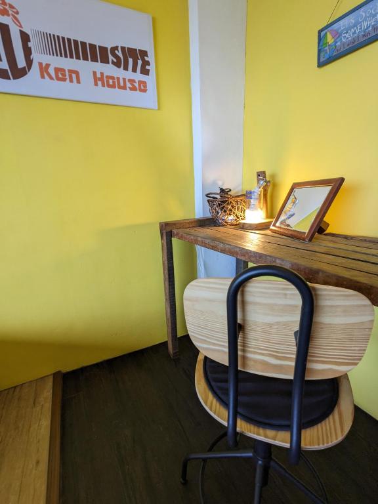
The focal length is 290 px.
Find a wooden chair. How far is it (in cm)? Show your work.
Position in the image: (275, 363)
Endpoints: (270, 266), (283, 475)
Size in pixels = √((283 - 270)² + (475 - 266)²) = 209 px
Physical size ≈ 46.7 cm
Depth = focal length · physical size / size in pixels = 290 · 46.7 / 209 = 64.8 cm
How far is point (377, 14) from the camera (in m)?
1.00
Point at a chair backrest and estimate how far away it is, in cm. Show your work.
Position in the image: (279, 325)
Endpoints: (185, 315), (369, 337)
Size in pixels = √((369 - 185)² + (337 - 315)²) = 185 px
Physical size ≈ 39.2 cm
Depth = focal length · physical size / size in pixels = 290 · 39.2 / 185 = 61.4 cm
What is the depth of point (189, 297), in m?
0.68
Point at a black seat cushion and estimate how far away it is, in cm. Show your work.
Position in the image: (272, 396)
Endpoints: (207, 384), (333, 408)
Size in pixels = √((333 - 207)² + (408 - 384)²) = 128 px
Physical size ≈ 32.6 cm
Depth = focal length · physical size / size in pixels = 290 · 32.6 / 128 = 73.9 cm
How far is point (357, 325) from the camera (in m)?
0.57
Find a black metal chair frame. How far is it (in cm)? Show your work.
Position in the image: (297, 392)
Endpoints: (254, 503), (275, 266)
Size in pixels = √((275 - 254)² + (503 - 266)²) = 238 px
Physical size ≈ 50.4 cm
Depth = focal length · physical size / size in pixels = 290 · 50.4 / 238 = 61.4 cm
